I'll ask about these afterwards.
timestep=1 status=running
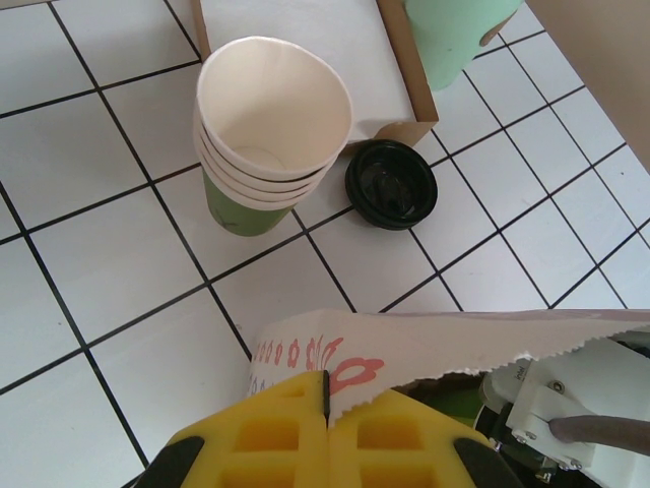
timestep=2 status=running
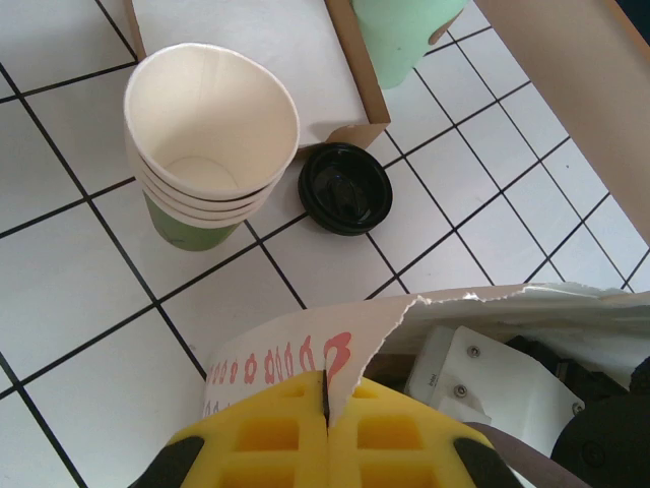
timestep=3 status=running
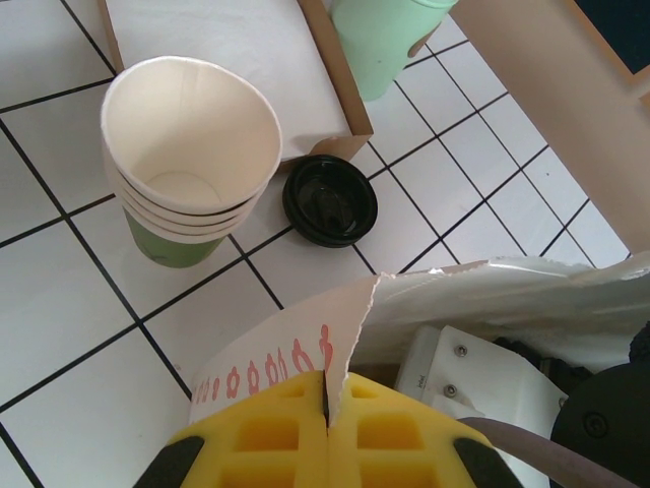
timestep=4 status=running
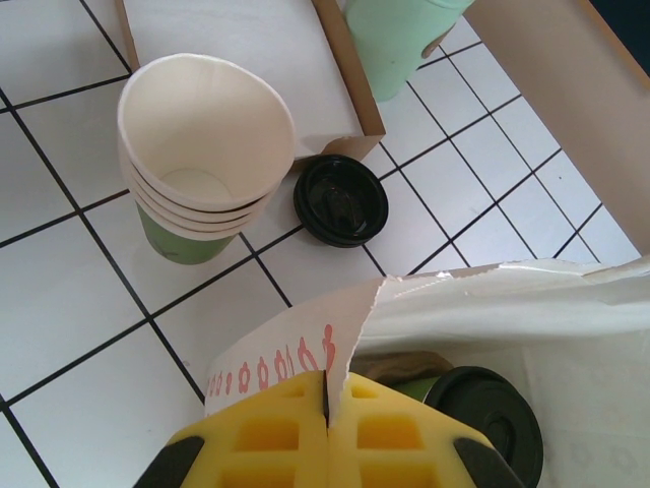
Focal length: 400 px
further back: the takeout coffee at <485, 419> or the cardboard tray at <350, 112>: cardboard tray
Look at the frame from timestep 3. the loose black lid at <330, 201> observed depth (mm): 387
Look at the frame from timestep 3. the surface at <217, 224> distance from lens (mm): 222
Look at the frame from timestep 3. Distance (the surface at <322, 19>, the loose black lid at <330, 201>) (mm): 199
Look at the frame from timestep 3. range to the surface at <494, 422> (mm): 124
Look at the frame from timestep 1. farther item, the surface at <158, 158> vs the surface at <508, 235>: surface at <508, 235>
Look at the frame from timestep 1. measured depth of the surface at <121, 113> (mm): 354
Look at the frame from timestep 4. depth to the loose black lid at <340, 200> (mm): 386
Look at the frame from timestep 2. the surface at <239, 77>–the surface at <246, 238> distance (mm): 155
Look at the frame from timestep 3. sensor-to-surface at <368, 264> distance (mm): 403
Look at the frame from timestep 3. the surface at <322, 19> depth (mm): 421
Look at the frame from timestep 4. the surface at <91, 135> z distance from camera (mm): 332
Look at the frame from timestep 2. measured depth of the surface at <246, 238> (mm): 356
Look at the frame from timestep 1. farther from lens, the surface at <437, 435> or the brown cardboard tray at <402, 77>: brown cardboard tray at <402, 77>
